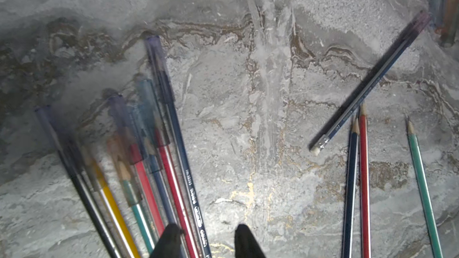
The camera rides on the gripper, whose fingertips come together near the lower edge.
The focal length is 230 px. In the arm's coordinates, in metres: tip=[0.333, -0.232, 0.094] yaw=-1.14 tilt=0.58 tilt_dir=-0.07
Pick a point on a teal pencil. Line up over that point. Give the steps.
Teal pencil: at (435, 246)
Spot straight below the gripper: (179, 186)
Error right in the picture ≈ 0.281 m
Error up in the picture ≈ -0.084 m
Picture right, in the arm's axes = (cos(yaw), sin(yaw)) = (cos(-1.14), sin(-1.14)) = (0.418, -0.909)
Picture up, in the arm's axes = (-sin(yaw), cos(yaw)) = (0.909, 0.418)
Move = error right · picture right + error up · picture up = 0.281 · (0.418, -0.909) + (-0.084) · (0.909, 0.418) = (0.041, -0.291) m
Goal = tip + move = (0.333, -0.232) + (0.041, -0.291) = (0.374, -0.523) m
Length of the move = √(0.041² + (-0.291)²) = 0.294 m
Lined up before moving (within 0.02 m)? 0.294 ≥ 0.02, so no
